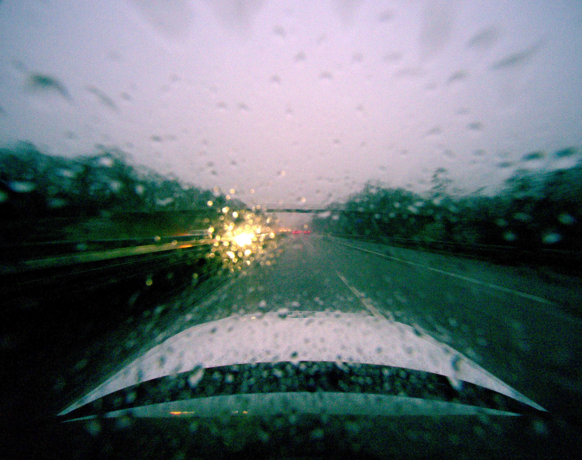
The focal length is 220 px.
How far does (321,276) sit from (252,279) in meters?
2.26

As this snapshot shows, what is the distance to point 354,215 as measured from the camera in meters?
43.2

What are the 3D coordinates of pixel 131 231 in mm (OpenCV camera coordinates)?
(-28871, 441, 38458)

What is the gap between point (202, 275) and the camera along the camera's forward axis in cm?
686

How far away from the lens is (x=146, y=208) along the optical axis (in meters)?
42.6

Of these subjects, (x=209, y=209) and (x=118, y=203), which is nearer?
(x=118, y=203)

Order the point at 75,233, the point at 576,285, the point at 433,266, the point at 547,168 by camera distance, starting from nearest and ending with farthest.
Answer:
the point at 576,285
the point at 433,266
the point at 547,168
the point at 75,233

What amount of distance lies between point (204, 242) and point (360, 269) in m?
6.96

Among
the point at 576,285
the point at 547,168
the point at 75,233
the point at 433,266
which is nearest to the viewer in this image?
the point at 576,285

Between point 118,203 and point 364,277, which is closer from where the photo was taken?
point 364,277

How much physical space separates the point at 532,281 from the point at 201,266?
1060cm

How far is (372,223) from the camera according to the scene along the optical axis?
4382 centimetres

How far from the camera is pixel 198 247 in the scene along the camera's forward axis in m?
9.94

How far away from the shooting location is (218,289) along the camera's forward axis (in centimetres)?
565

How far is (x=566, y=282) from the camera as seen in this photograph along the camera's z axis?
6210mm

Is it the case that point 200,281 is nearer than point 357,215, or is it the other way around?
point 200,281

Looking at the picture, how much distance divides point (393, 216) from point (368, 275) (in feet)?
130

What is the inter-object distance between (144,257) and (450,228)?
34.1m

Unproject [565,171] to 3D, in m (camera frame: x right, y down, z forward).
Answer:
(47.12, -9.76, 37.94)

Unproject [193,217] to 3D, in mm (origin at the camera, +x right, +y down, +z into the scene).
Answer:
(-20296, -2161, 43413)

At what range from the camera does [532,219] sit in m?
33.9

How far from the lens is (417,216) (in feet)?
141

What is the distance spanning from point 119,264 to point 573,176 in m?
59.9
